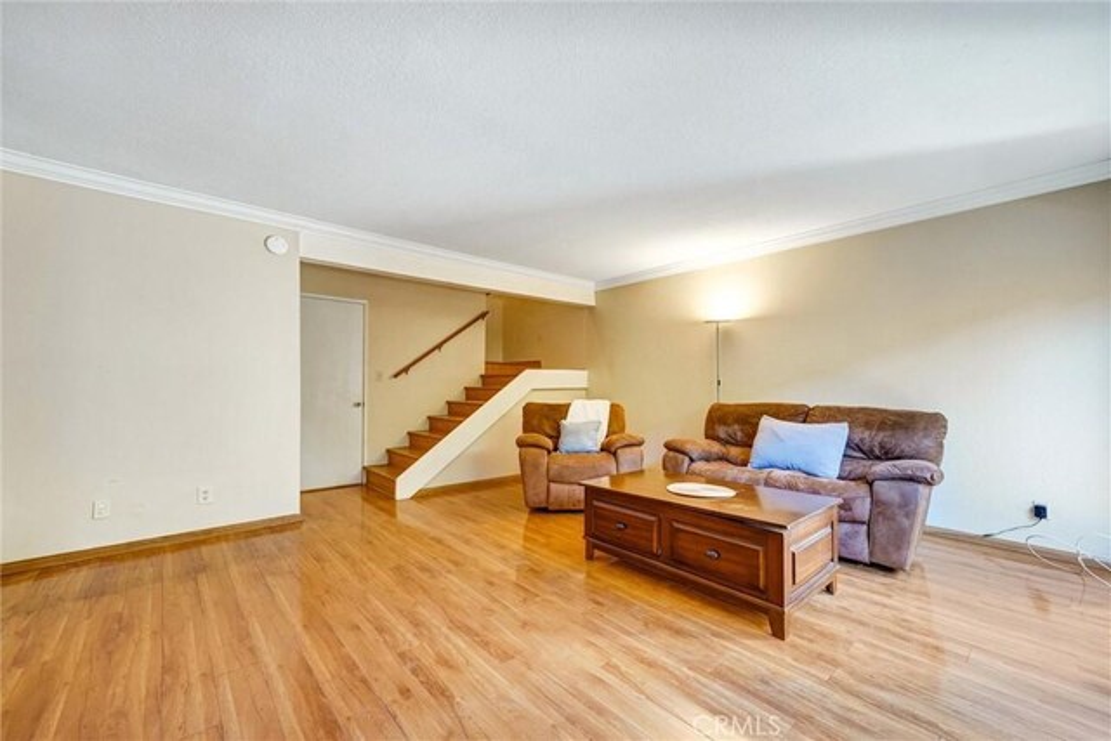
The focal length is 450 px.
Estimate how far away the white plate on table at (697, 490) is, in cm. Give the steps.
Endpoints: (666, 487), (736, 494)
Real size: about 39.4 cm
Size in pixels = sqrt((736 - 666)^2 + (494 - 487)^2) = 70 px
Depth = focal length * real size / size in pixels = 450 * 39.4 / 70 = 253.3 cm
